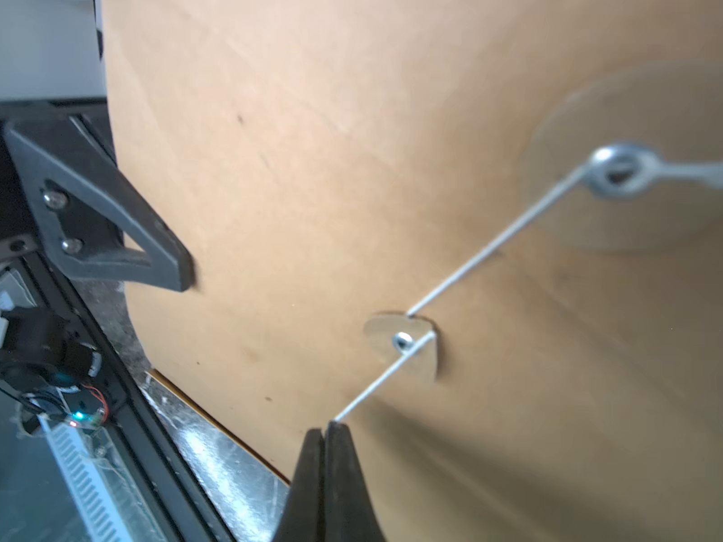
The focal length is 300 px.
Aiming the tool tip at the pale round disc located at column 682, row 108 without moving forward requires 4 centimeters to the right and 9 centimeters up.
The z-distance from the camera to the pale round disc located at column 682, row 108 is 4 centimeters.
